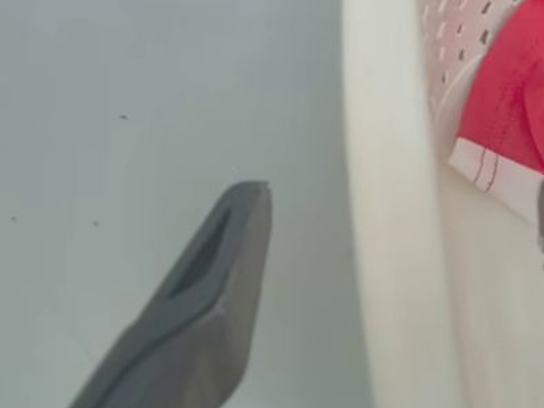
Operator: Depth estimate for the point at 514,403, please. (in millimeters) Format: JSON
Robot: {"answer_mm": 220}
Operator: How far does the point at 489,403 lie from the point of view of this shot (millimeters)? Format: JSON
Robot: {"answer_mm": 219}
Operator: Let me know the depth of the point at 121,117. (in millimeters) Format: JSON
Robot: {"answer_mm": 260}
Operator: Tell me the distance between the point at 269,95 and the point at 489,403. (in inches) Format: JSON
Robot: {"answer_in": 5.2}
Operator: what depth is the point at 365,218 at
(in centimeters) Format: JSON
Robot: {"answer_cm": 8.7}
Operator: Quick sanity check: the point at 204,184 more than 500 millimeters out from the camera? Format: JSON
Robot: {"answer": false}
